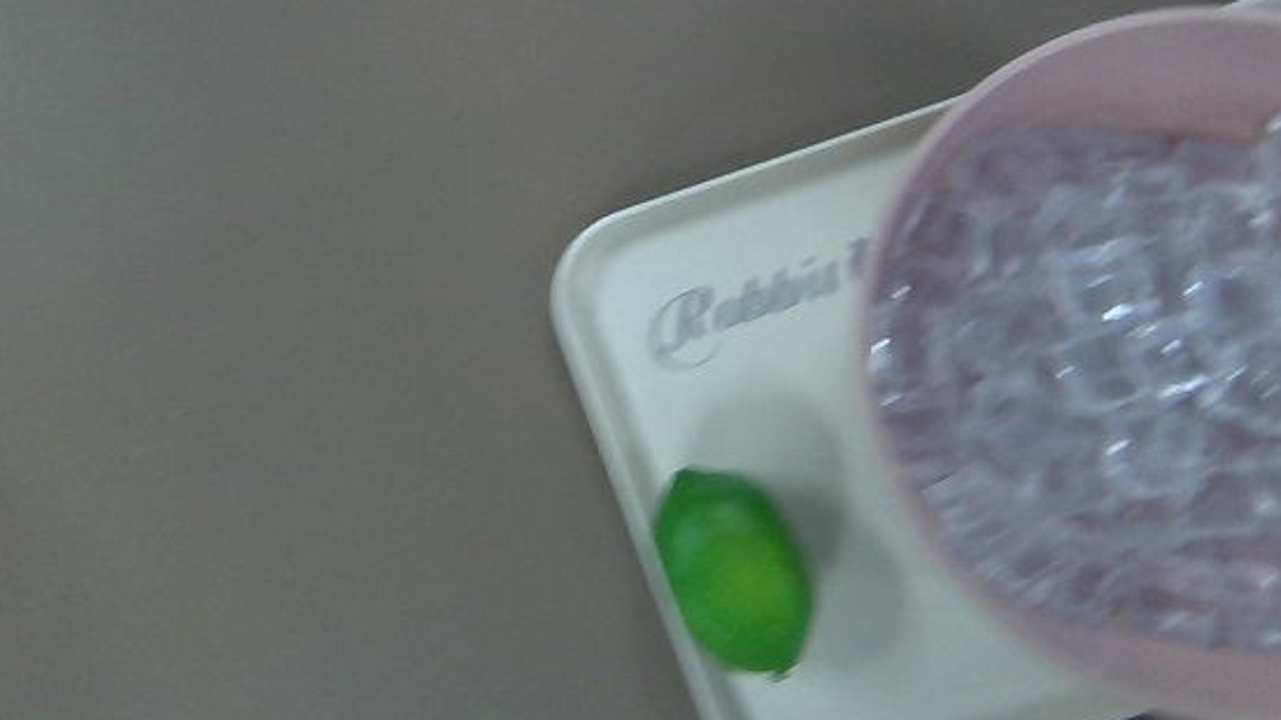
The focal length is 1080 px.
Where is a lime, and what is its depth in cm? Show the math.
Position in the image: (732, 560)
Opposite edges: (695, 469), (776, 673)
Size in pixels = √((776 - 695)² + (673 - 469)²) = 219 px
Physical size ≈ 6.9 cm
Distance from the camera = focal length · physical size / size in pixels = 1080 · 6.9 / 219 = 34.0 cm
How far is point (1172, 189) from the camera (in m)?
0.336
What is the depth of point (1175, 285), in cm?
32.7
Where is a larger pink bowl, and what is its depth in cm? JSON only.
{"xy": [1202, 73], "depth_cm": 31.2}
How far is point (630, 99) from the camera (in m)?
0.410
